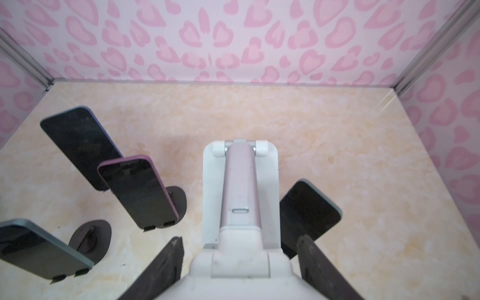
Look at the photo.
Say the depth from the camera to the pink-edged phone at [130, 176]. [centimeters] 24 centimeters
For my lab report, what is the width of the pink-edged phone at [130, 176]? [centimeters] 8 centimeters
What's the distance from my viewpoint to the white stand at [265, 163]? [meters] 0.15 meters
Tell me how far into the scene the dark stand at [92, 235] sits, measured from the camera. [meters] 0.34 meters
